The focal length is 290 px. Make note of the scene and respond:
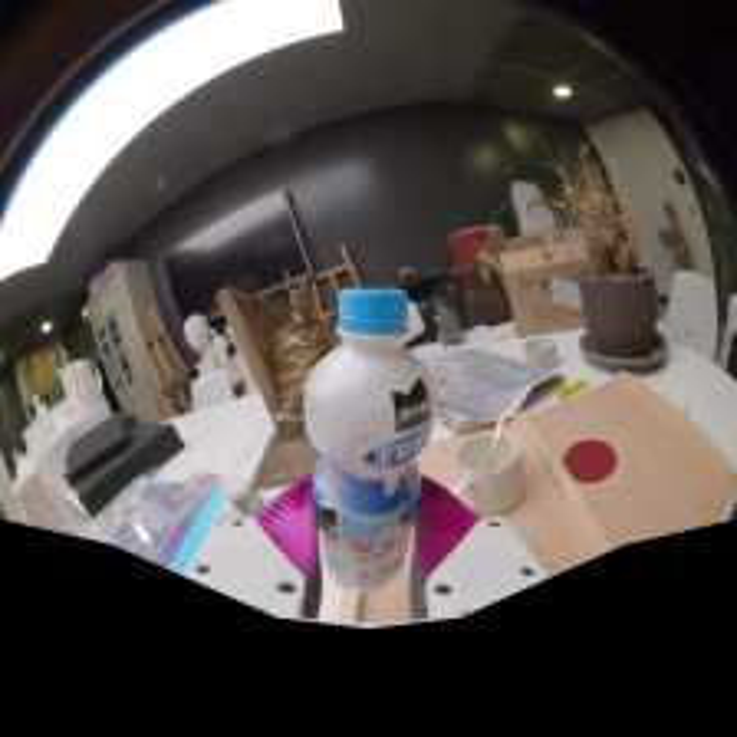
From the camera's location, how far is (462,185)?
2.16 metres

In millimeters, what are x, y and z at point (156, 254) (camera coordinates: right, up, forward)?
(-2377, 1243, 2323)

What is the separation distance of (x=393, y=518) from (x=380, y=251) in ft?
8.17

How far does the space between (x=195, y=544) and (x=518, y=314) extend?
3.300ft

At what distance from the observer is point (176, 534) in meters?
0.36

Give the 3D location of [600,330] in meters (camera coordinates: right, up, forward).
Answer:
(0.499, 0.078, 0.466)

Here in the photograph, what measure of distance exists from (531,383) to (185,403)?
9.926 ft

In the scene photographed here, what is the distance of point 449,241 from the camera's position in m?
2.15

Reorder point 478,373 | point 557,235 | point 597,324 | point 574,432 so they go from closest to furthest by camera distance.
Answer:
point 574,432
point 597,324
point 478,373
point 557,235

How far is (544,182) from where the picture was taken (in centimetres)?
208.1

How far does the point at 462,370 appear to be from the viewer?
0.72 metres

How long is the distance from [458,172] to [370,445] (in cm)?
285.5

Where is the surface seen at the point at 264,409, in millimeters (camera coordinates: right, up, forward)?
(-375, -152, 970)

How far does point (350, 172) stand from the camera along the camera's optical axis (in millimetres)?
2152

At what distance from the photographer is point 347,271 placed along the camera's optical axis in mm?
2401

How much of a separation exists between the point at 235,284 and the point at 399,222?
1.58 m

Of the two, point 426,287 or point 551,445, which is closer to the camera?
point 551,445

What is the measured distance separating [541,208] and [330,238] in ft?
6.01

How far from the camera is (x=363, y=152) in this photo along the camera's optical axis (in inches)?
82.24

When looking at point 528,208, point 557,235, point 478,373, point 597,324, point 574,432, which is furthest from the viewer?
point 528,208

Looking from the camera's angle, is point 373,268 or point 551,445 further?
point 373,268

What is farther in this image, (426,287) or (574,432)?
(426,287)

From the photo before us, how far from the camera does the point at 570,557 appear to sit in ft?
0.62
